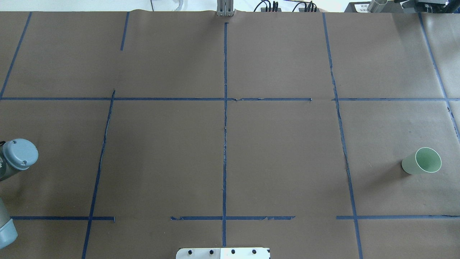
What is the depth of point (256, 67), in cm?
94.3
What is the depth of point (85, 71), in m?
0.93
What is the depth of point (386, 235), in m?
0.74
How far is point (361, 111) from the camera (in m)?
0.89
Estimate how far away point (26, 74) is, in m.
0.93
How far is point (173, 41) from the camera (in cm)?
98.1
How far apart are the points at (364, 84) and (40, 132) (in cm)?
116.3
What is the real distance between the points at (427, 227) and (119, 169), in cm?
97.1
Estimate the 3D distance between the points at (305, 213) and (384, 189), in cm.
27.0
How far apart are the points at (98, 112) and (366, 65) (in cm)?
100.0
